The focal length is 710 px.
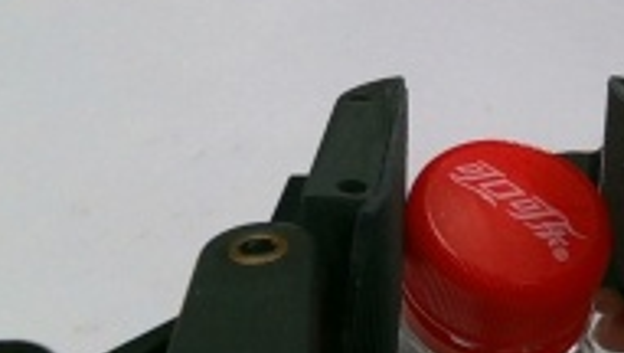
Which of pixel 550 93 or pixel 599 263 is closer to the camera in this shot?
pixel 599 263

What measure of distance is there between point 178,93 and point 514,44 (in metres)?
0.20

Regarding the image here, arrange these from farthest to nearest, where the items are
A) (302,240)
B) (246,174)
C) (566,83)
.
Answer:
(566,83), (246,174), (302,240)

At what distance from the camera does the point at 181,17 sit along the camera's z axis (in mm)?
444

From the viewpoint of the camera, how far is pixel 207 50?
42.5 cm

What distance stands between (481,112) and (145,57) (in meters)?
0.19

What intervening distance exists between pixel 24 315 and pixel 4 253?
34 mm

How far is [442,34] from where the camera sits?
1.429ft

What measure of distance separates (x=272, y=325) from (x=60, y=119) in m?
0.35

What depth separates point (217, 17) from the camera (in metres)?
0.45

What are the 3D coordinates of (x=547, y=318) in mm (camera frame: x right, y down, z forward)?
(33, 20, 97)

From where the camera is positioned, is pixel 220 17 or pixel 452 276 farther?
pixel 220 17

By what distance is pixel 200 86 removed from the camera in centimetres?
40.5

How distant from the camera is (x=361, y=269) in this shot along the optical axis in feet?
0.25

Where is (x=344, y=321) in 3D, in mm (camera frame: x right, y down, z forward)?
(4, 16, 78)

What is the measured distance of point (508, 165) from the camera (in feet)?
0.35

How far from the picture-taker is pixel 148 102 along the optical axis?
39.7 cm

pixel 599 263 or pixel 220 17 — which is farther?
pixel 220 17

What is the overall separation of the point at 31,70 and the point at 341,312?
1.231 feet

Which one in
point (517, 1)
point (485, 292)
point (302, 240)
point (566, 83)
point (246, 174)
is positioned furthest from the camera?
point (517, 1)

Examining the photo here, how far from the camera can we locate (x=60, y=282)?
1.070ft

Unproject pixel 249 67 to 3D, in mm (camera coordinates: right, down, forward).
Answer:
(-33, -63, 416)

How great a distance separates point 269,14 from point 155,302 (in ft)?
0.67
